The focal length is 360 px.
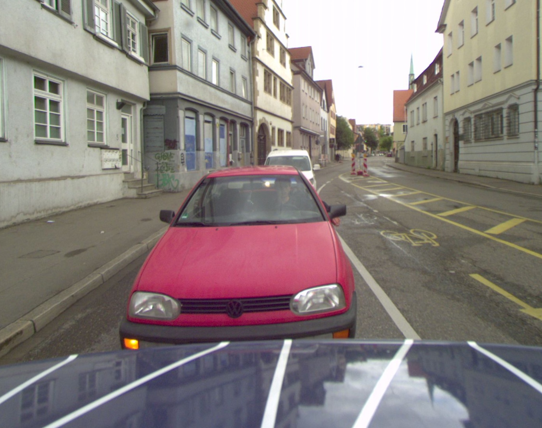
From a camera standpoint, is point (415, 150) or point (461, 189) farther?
point (415, 150)

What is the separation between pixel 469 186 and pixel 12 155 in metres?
17.7

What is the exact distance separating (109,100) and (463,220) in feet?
35.5

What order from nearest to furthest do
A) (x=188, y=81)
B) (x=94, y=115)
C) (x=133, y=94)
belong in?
(x=94, y=115) < (x=133, y=94) < (x=188, y=81)

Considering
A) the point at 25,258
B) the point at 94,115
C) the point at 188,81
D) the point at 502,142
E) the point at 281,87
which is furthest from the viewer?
the point at 281,87

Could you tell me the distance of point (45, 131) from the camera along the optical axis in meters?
8.67

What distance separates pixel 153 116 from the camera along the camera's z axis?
14173 millimetres

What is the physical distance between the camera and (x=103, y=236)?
24.3 ft

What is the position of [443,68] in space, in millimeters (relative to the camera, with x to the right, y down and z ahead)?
(14337, -11978, 27604)

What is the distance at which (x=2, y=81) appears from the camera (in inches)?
284

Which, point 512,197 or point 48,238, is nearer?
point 48,238

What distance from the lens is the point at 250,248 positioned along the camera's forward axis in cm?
304

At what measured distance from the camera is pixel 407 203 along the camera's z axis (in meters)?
11.5

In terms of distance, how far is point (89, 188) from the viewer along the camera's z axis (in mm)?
10290

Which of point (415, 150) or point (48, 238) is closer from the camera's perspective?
point (48, 238)

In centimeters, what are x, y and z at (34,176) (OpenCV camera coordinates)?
(-531, -89, 830)

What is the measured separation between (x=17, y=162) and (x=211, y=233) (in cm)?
597

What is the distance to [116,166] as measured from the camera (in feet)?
38.6

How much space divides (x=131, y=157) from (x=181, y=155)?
6.40 ft

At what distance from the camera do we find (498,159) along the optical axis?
1807cm

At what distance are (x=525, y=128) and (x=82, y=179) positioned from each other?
1774 centimetres

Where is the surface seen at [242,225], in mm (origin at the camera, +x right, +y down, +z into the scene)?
(-279, 94, 3654)

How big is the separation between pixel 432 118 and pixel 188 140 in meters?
23.0
